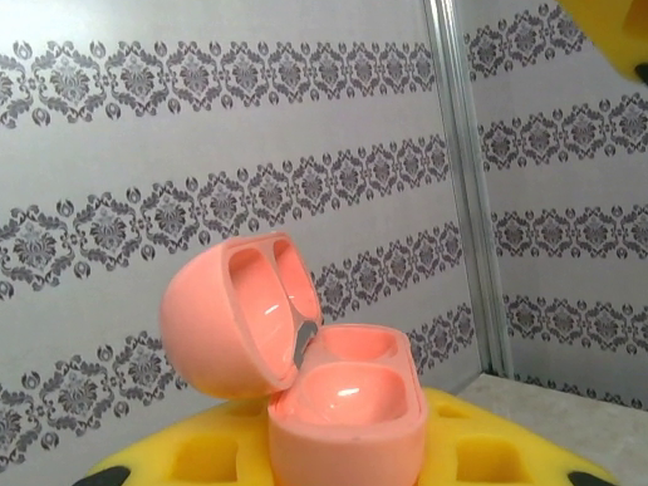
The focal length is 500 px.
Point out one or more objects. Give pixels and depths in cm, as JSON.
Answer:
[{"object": "coral charging case", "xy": [345, 435], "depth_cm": 5.8}]

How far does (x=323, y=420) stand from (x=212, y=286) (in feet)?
0.078

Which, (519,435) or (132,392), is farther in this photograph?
(132,392)

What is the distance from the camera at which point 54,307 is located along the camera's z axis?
43.1 cm

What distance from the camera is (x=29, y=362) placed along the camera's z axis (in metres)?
0.419

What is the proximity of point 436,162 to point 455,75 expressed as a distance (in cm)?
13.0

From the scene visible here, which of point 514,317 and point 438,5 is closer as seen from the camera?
point 438,5

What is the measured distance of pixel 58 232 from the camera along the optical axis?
0.433m

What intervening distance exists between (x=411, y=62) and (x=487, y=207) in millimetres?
247

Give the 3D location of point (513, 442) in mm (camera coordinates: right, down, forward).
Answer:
(27, 28, 68)

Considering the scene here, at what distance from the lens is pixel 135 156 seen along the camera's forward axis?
1.548ft

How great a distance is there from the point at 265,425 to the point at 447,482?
2.8 cm

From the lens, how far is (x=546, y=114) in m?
0.646

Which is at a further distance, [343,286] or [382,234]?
[382,234]

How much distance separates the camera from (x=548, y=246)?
0.695 m

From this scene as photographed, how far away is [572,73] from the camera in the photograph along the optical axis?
609mm

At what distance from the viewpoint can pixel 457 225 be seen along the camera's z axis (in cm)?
76.6

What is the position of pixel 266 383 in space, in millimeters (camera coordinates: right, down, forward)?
(-7, 18, 65)
